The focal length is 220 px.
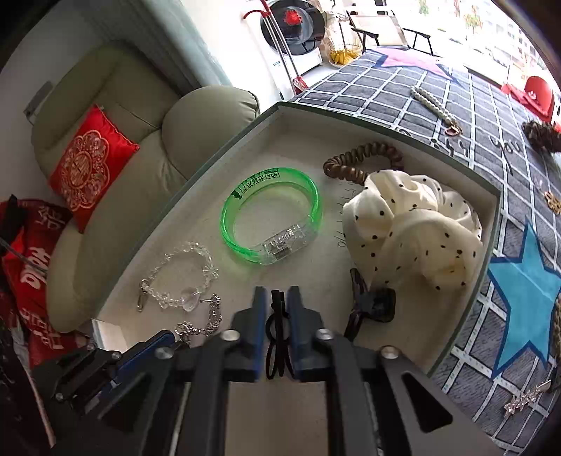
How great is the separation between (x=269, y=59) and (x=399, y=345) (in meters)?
1.236

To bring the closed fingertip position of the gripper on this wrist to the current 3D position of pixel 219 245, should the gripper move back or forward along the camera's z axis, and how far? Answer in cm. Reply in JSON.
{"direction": "forward", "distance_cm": 3.7}

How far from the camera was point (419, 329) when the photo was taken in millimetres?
97

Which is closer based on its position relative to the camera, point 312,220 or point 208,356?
point 208,356

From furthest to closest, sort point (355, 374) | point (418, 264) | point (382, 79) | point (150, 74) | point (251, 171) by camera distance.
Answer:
1. point (150, 74)
2. point (382, 79)
3. point (251, 171)
4. point (418, 264)
5. point (355, 374)

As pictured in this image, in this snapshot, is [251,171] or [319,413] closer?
[319,413]

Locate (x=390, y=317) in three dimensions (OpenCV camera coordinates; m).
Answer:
(0.063, 0.042, 0.099)

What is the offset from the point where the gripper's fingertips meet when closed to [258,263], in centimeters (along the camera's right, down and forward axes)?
(-1.2, -2.0, 1.9)

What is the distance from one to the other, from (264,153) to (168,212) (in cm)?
10.5

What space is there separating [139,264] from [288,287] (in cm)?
13.6

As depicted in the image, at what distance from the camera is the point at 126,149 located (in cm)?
58.3

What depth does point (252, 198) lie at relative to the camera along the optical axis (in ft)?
0.576

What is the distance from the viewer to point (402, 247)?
0.279 ft

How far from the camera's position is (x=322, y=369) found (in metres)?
0.061

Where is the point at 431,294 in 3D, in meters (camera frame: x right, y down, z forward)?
(0.094, 0.033, 0.102)

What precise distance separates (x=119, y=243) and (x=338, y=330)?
0.529 metres

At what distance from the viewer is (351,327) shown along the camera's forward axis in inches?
3.95

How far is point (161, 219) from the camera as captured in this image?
0.550 ft

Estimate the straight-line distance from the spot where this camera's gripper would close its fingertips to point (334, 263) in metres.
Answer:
0.043

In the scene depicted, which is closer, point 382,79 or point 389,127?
point 389,127

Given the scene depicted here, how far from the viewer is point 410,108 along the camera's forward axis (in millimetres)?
174

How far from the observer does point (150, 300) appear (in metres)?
0.171

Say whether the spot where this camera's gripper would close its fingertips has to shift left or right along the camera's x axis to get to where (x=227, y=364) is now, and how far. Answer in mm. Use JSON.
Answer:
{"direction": "left", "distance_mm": 17}

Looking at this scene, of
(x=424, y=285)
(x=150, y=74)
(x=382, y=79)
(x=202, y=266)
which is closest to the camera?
(x=424, y=285)

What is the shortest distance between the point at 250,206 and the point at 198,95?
0.521 metres

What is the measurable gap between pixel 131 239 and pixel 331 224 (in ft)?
1.558

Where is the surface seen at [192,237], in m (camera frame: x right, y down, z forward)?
(-0.072, -0.001, 0.180)
